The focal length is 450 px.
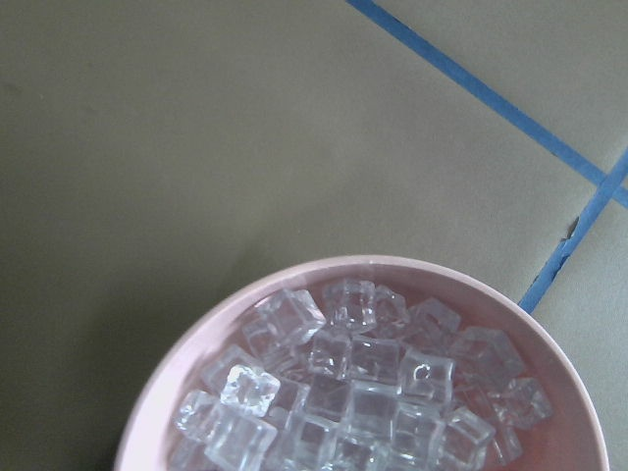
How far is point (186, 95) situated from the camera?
281 mm

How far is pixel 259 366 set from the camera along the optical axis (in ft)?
0.730

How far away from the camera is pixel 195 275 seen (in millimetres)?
279

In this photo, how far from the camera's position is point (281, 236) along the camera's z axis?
28.1cm

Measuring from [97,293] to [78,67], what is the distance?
0.140m

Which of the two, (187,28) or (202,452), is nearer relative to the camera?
(202,452)

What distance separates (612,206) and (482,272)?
96mm

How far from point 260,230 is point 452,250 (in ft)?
0.397

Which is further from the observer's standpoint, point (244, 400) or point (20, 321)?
point (20, 321)

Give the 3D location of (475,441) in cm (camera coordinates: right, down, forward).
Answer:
(7.8, 10.1, 22.1)

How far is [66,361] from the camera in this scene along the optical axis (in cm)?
27.4

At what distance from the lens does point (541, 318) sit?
28.7 cm

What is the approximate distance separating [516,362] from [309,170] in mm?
157

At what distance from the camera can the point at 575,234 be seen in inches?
11.38

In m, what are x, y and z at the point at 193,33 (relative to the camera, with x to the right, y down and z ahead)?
(-0.075, -0.124, 0.282)

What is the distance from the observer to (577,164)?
0.290m

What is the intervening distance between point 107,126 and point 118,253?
0.079 metres

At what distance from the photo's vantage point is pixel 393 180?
0.934 ft

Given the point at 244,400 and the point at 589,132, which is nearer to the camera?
the point at 244,400

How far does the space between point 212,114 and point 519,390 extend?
0.749 feet

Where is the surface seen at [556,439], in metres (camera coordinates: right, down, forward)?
(0.112, 0.095, 0.209)
